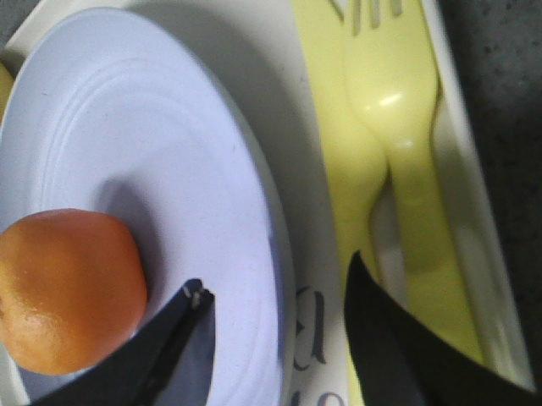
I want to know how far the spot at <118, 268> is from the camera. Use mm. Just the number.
177
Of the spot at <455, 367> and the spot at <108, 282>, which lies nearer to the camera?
spot at <455, 367>
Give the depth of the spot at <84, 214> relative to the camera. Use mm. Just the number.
188
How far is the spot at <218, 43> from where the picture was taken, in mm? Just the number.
166
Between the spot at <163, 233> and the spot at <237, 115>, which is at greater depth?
spot at <163, 233>
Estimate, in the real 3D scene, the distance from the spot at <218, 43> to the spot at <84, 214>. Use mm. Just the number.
96
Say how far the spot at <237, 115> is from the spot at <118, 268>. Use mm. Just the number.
89
